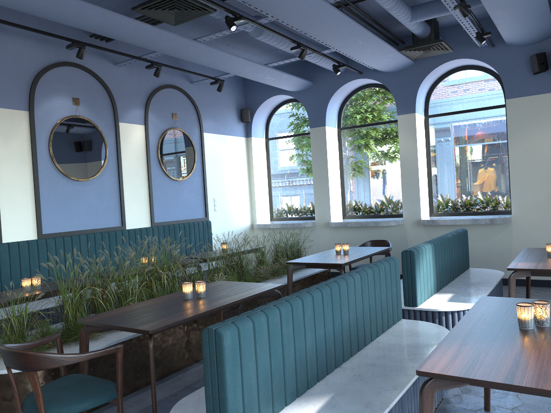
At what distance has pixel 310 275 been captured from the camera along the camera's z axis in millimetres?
6123

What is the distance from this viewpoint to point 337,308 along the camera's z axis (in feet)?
9.28

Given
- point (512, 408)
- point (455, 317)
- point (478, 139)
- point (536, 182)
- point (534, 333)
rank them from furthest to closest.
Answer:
1. point (478, 139)
2. point (536, 182)
3. point (455, 317)
4. point (512, 408)
5. point (534, 333)

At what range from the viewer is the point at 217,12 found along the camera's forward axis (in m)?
5.37

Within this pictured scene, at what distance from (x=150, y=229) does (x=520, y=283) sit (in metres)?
5.42

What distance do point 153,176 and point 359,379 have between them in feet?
17.7

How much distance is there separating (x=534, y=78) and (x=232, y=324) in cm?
635

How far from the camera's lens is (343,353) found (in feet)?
9.45

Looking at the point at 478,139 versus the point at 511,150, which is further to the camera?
the point at 478,139

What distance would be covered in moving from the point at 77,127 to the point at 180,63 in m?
2.36

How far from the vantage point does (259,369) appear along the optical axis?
215cm

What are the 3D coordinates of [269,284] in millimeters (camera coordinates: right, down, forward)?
(-52, 652, 3974)

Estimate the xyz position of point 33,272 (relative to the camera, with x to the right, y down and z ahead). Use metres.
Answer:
(-2.83, 0.77, 5.58)

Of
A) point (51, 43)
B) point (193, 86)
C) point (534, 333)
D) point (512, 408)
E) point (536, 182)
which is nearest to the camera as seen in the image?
point (534, 333)

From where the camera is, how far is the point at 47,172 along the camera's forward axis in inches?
230

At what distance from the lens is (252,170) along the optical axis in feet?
30.6

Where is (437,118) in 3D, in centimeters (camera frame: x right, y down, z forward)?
(266, -145, 784)

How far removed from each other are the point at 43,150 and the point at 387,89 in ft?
18.1

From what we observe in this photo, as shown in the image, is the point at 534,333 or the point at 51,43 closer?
the point at 534,333

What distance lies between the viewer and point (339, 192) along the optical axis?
28.8 feet

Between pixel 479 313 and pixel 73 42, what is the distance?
518cm

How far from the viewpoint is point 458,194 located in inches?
304

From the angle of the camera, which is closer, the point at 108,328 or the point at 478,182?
the point at 108,328
